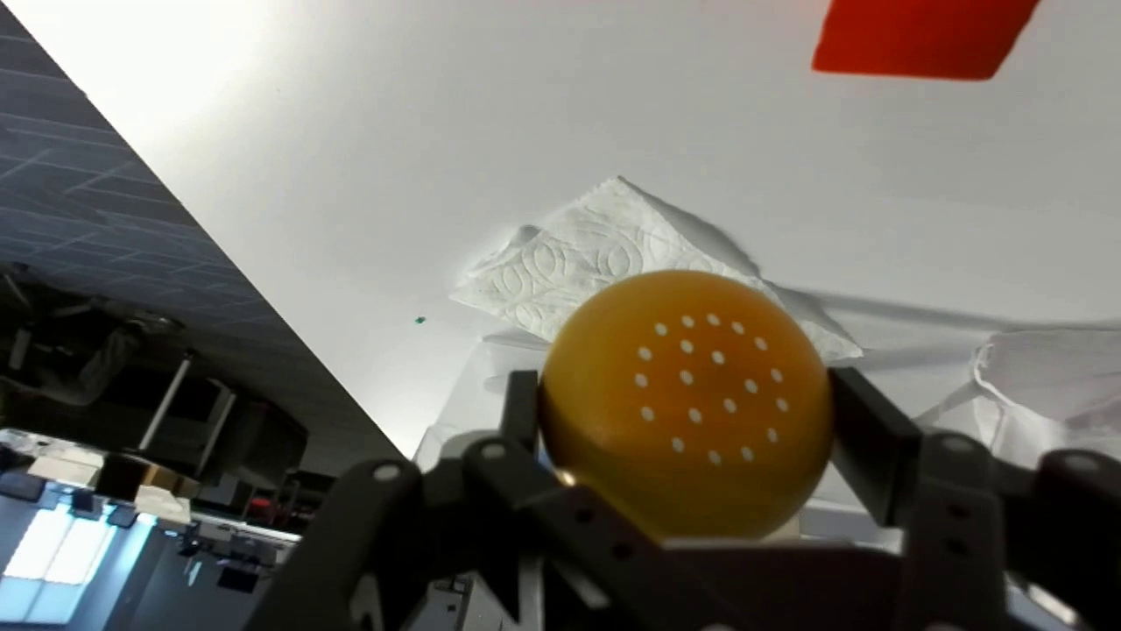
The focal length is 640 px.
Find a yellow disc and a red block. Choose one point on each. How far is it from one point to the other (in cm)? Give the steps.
Yellow disc: at (687, 410), depth ≈ 13.3 cm
Red block: at (905, 38), depth ≈ 14.7 cm
Gap across the image ≈ 9.9 cm
Depth gap = 14.7 - 13.3 = 1.4 cm
Total distance = √(gap across the image² + depth gap²) = √(9.9² + 1.4²) = 10.0 cm
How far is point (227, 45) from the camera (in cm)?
23.1
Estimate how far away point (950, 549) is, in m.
0.085
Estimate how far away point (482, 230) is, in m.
0.311
